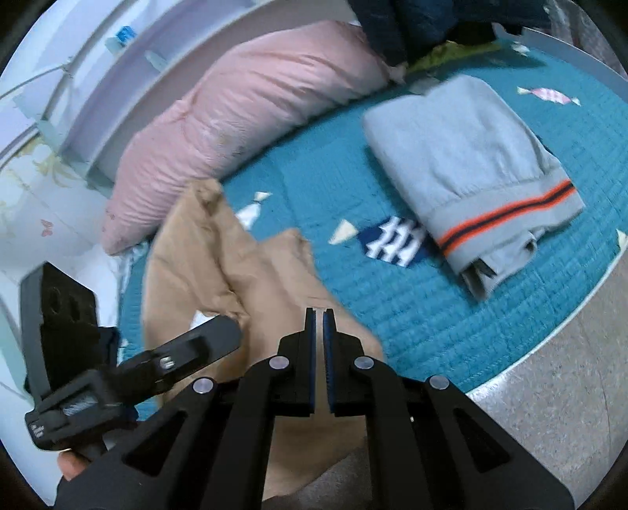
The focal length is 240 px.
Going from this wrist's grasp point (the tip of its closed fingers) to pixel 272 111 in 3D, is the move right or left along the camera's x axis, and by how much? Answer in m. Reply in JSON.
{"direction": "left", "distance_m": 0.094}

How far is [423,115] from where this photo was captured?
0.818 feet

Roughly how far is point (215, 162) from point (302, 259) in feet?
1.301

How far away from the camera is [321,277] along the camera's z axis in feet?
0.950

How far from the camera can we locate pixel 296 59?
0.387m

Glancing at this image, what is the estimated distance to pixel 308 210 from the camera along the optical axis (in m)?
0.364

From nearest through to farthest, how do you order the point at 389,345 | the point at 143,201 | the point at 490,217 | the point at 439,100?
the point at 490,217 < the point at 389,345 < the point at 439,100 < the point at 143,201

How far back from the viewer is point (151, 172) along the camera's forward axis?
509 millimetres

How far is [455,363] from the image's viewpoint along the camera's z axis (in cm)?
17.5

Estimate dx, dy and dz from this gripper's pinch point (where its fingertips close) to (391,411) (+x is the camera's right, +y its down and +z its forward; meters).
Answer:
(0.019, 0.005, -0.077)

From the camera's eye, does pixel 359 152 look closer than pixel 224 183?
Yes

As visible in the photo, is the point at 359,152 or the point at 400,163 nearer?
the point at 400,163

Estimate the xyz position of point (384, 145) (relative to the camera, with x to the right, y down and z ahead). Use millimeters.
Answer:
(84, -134, 260)

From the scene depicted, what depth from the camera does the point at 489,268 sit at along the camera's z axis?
165mm

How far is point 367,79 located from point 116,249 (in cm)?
90.1

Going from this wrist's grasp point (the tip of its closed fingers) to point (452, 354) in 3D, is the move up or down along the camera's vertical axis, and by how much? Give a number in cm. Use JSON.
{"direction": "down", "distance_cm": 5.4}

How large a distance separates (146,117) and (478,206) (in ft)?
4.170

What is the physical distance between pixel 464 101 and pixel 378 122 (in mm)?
135

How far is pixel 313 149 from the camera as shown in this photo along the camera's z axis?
1.482 ft

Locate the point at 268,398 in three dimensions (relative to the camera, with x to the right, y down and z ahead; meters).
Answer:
(-0.013, 0.041, 0.060)

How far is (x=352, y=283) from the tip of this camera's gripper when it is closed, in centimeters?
14.4

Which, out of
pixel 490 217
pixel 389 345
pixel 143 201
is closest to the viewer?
pixel 490 217

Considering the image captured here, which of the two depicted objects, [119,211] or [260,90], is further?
[119,211]

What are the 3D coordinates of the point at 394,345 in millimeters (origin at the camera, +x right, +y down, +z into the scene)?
(76, 86, 210)

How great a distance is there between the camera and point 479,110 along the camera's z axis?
21.6 cm

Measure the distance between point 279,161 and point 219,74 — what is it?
305 millimetres

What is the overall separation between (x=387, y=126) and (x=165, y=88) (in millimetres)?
1047
